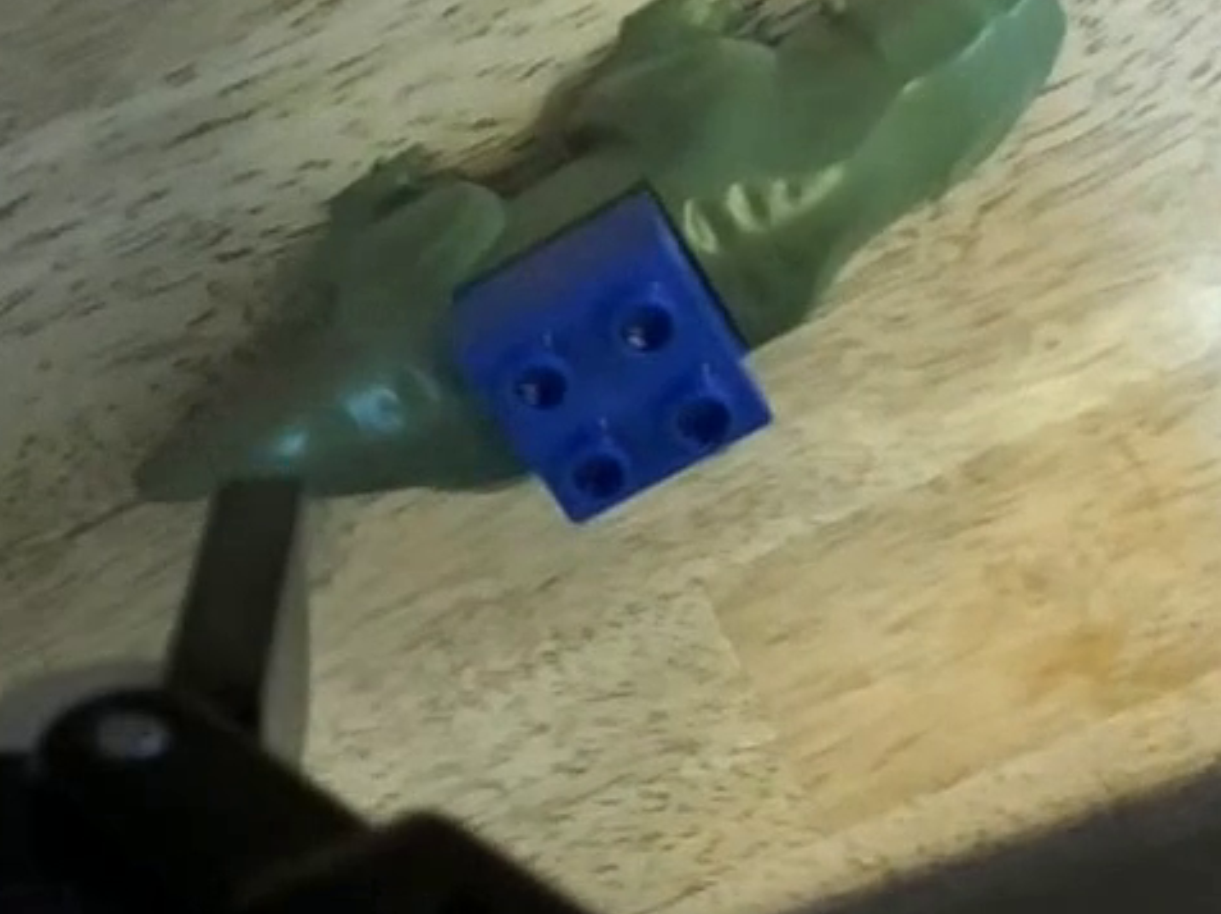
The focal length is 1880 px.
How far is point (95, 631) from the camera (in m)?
0.34
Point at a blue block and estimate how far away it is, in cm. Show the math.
Pixel: (607, 362)
Opposite edges: (538, 245), (668, 477)
Span in the image = √((668 − 538)² + (477 − 245)²) = 266 px
Actual span ≈ 3.6 cm
Depth = focal length × actual span / span in the image = 1880 × 3.6 / 266 = 25.4 cm
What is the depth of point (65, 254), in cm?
31.8
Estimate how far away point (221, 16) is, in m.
0.30
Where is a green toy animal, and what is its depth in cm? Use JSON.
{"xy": [861, 113], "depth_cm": 26.3}
